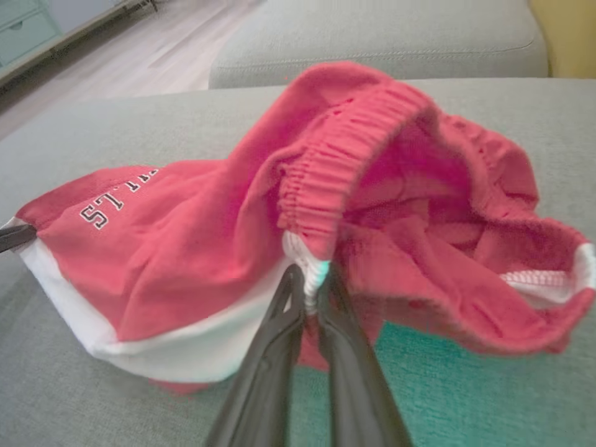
Measure how far the point at (0, 171) and the elastic waistband located at (338, 167) are from each other.
1) 44.9 cm
2) 21.0 cm
3) 96.3 cm
1
The elastic waistband located at (338, 167) nearer to the lens than the point at (522, 389)?
1) No
2) Yes
2
which of the point at (79, 73) and the point at (229, 129) does the camera see from farther away
1) the point at (229, 129)
2) the point at (79, 73)
2
is the point at (221, 77) closer than 120 cm to the camera
1) Yes
2) No
1
